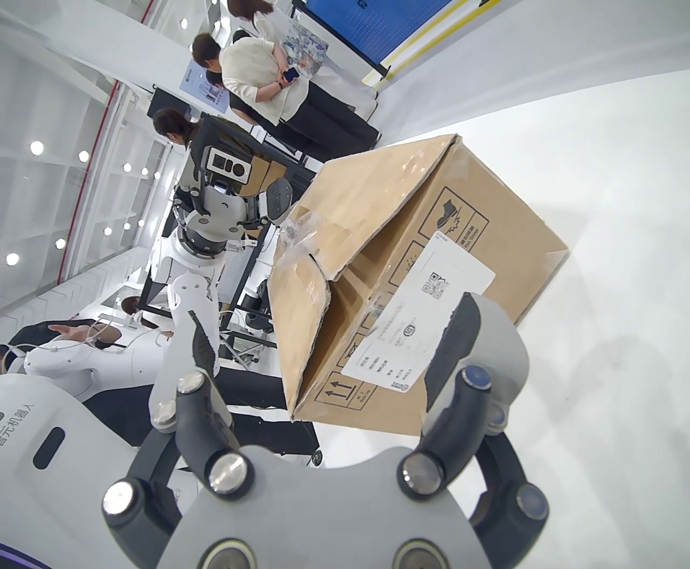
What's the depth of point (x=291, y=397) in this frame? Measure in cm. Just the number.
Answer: 22.2
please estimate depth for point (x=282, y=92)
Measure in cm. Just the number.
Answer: 171.2
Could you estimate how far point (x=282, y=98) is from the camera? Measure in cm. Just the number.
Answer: 172.9
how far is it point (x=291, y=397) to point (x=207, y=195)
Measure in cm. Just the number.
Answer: 25.8
